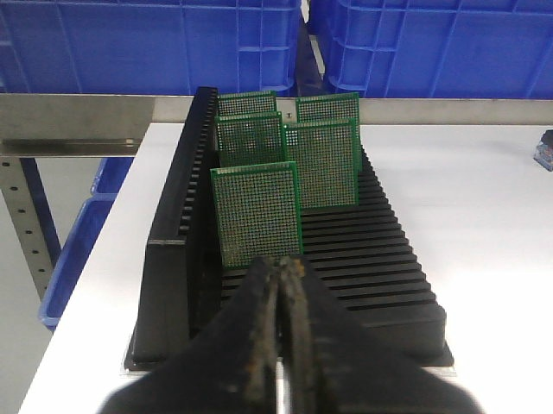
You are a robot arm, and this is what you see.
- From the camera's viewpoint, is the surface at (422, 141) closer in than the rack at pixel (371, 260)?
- no
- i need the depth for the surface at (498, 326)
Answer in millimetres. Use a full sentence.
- The surface at (498, 326) appears at a camera distance of 303 millimetres.
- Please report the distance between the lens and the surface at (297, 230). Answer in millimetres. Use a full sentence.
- The distance between the lens and the surface at (297, 230) is 307 millimetres.
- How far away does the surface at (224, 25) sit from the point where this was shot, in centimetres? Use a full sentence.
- The range from the camera to the surface at (224, 25) is 50.6 centimetres.
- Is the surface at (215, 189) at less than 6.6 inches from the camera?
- no
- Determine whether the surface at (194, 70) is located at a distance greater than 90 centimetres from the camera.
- no
